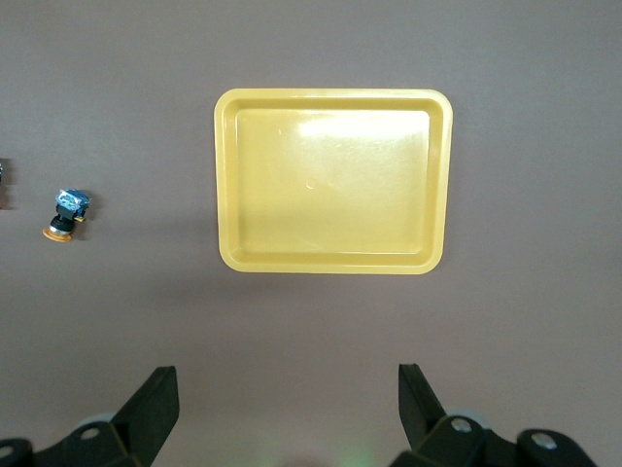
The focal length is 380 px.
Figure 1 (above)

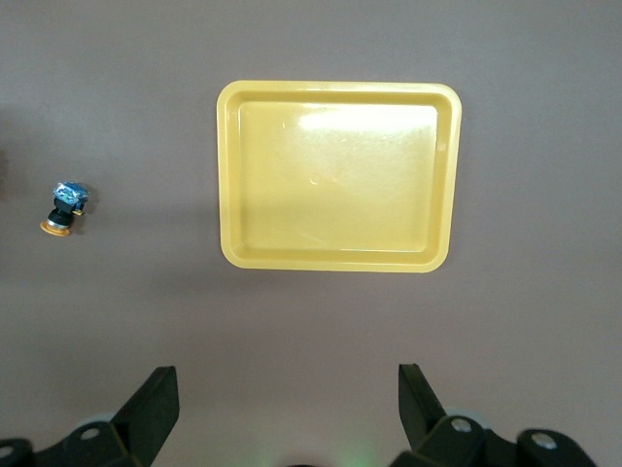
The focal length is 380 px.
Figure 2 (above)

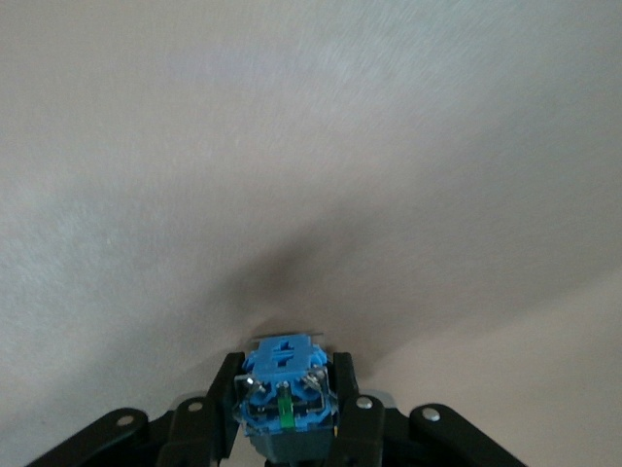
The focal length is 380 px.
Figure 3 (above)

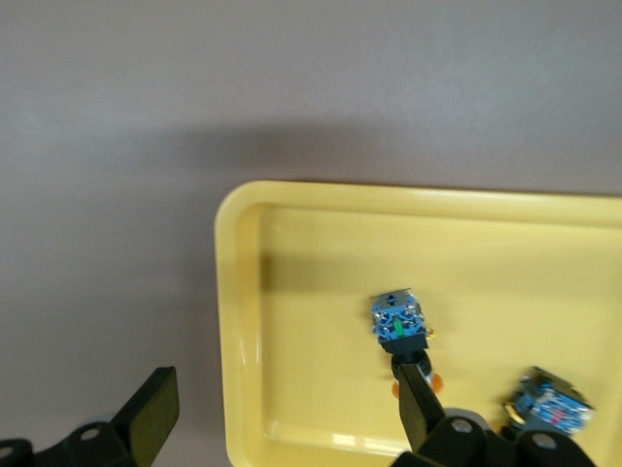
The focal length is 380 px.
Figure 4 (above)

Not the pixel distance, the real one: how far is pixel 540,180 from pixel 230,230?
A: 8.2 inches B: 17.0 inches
A
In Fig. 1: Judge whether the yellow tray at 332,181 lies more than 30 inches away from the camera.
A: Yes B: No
B
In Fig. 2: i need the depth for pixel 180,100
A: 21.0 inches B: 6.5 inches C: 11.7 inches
A
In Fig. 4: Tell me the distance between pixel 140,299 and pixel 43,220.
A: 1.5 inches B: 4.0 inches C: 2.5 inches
B
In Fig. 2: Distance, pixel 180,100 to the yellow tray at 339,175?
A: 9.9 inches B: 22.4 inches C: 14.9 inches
A
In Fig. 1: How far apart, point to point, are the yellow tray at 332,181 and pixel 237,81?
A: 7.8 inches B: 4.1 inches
A
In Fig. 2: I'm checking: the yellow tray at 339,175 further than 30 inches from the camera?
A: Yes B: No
B
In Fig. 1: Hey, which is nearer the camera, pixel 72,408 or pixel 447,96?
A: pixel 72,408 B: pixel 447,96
B
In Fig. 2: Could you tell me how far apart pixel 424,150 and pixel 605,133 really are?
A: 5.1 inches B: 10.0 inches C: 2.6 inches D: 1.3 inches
B
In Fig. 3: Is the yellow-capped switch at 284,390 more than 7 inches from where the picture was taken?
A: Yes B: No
B
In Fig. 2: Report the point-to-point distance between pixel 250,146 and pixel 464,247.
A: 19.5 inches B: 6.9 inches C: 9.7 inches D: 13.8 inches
D
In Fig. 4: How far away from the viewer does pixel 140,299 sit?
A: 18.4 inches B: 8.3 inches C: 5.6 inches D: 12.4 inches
D
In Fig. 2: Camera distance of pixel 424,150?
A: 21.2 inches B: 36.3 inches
A
